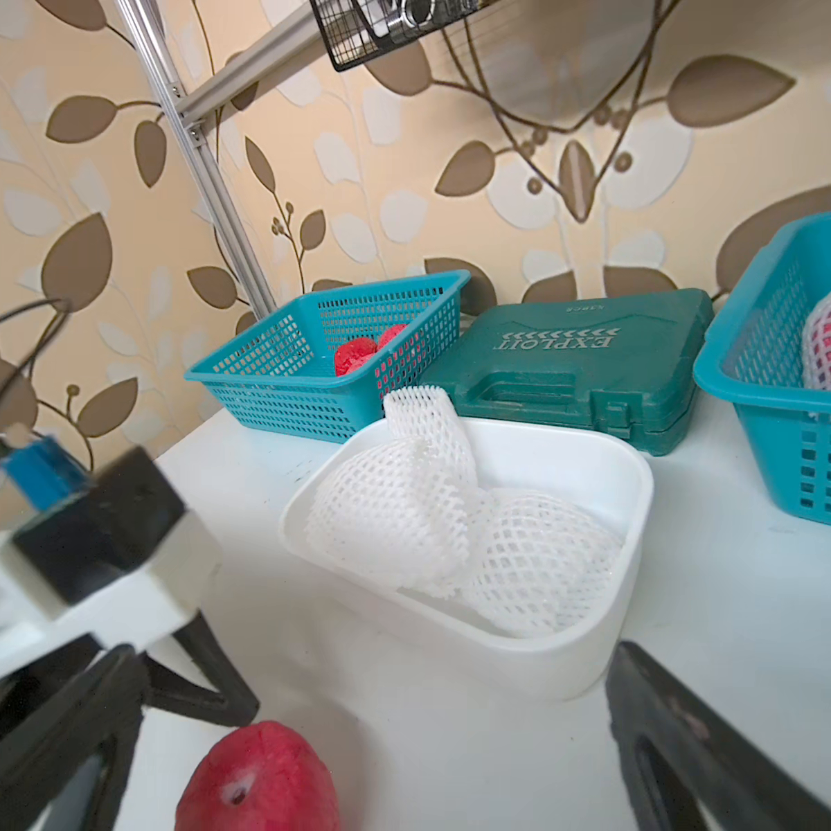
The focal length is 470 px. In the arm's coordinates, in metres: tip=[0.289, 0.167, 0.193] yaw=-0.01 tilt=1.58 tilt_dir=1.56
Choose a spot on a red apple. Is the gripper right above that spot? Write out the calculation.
Red apple: at (261, 783)
Going straight down, the gripper lands: below the picture
Gap right in the picture ~ -0.102 m
Gap up in the picture ~ 0.061 m
Picture right, in the arm's axes = (cos(yaw), sin(yaw)) = (cos(-0.01), sin(-0.01)) = (1.000, -0.010)
Picture up, in the arm's axes = (-sin(yaw), cos(yaw)) = (0.010, 1.000)
Move = gap right * picture right + gap up * picture up = -0.102 * (1.000, -0.010) + 0.061 * (0.010, 1.000) = (-0.101, 0.062) m
Target = tip + move = (0.289, 0.167) + (-0.101, 0.062) = (0.188, 0.229) m
Length of the move = sqrt((-0.101)**2 + 0.062**2) = 0.119 m
Lined up (within 0.02 m)? 0.119 >= 0.02, so no
